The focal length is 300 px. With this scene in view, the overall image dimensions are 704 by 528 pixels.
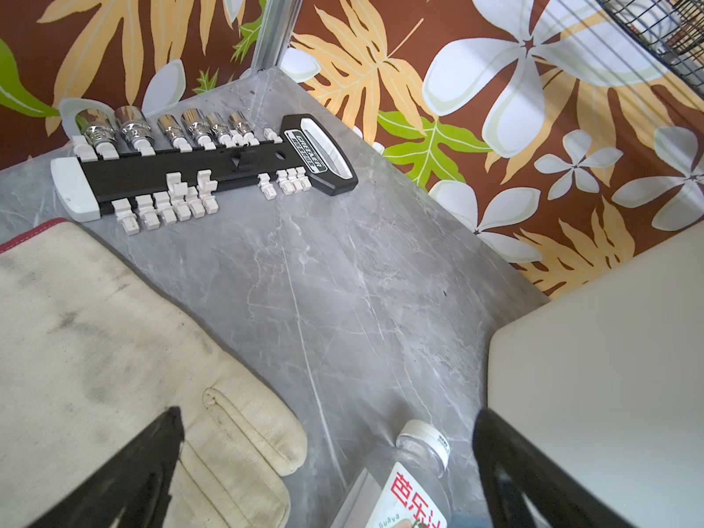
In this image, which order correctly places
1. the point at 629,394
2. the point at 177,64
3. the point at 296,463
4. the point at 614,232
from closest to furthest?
the point at 296,463
the point at 629,394
the point at 177,64
the point at 614,232

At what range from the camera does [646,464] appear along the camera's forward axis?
0.731ft

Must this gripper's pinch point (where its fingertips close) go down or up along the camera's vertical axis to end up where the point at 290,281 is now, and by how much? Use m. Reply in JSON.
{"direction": "up", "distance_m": 0.033}

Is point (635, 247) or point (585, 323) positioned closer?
point (585, 323)

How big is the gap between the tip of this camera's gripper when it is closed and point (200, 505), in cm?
13.6

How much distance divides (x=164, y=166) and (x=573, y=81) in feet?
1.65

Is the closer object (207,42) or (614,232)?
(207,42)

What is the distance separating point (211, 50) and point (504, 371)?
53.0 cm

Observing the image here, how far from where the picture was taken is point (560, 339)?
12.09 inches

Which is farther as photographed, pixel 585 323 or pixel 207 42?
pixel 207 42

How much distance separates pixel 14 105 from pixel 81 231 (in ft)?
0.42

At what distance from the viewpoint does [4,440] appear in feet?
0.45

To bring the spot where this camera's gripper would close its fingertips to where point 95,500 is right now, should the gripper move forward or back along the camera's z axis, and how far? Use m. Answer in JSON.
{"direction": "back", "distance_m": 0.038}

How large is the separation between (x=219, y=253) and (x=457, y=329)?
0.979 ft

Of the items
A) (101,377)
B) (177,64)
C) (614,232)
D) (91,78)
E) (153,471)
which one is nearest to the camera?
(153,471)

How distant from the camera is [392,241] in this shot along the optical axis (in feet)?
1.35

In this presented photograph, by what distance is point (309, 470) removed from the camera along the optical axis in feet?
0.73

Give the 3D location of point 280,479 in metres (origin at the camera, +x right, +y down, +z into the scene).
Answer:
(-0.050, 0.139, 0.201)

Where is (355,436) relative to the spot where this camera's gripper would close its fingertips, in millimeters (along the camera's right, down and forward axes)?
(10, 88, 159)

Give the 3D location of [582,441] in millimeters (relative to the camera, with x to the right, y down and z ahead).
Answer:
(180, 132, 252)

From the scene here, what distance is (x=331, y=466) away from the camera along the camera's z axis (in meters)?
0.23

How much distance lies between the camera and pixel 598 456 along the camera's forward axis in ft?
0.80

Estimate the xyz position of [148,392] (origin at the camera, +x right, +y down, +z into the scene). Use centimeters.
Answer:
(-12.9, 7.7, 17.7)

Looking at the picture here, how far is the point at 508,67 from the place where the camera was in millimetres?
421

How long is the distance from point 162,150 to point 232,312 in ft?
0.54

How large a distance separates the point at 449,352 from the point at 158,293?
0.31m

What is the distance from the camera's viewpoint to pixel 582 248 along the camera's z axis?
533 mm
